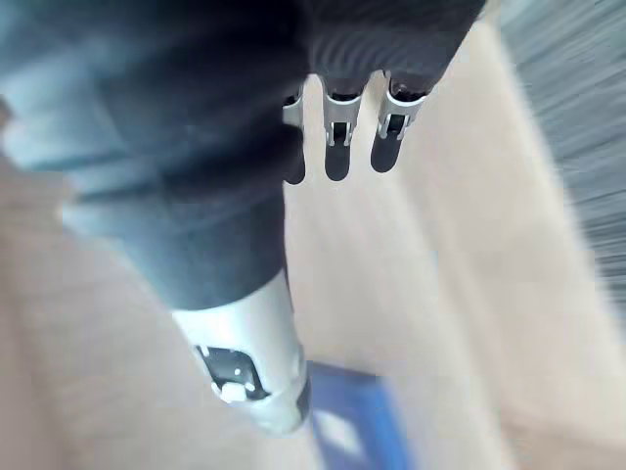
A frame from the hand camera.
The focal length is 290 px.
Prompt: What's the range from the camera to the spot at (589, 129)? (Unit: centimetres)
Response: Estimated at 48.3cm.

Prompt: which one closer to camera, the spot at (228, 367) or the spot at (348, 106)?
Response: The spot at (228, 367) is nearer.

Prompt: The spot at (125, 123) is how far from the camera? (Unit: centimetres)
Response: Approximately 4.3cm.

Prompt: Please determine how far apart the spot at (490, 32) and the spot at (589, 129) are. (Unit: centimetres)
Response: Straight line: 24.7cm.

